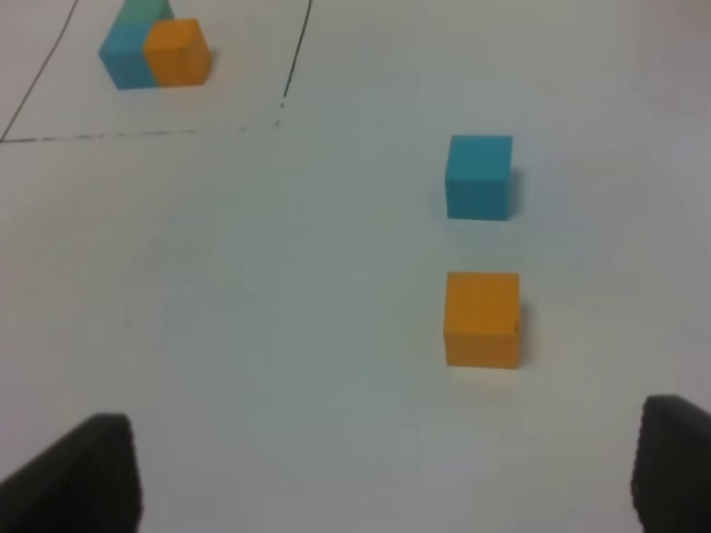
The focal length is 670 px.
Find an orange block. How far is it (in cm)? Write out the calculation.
Location: (482, 300)
Edges: (480, 365), (483, 273)
Span in the image = √((483 - 480)² + (365 - 273)²) = 92 px
Real span ≈ 5.0 cm
Depth = focal length · real span / span in the image = 670 · 5.0 / 92 = 36.4 cm
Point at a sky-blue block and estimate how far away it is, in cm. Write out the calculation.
Location: (478, 180)
Edges: (477, 218), (479, 135)
Span in the image = √((479 - 477)² + (218 - 135)²) = 83 px
Real span ≈ 5.3 cm
Depth = focal length · real span / span in the image = 670 · 5.3 / 83 = 42.8 cm
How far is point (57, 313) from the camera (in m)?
0.440
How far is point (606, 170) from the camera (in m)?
0.441
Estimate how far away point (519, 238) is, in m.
0.419
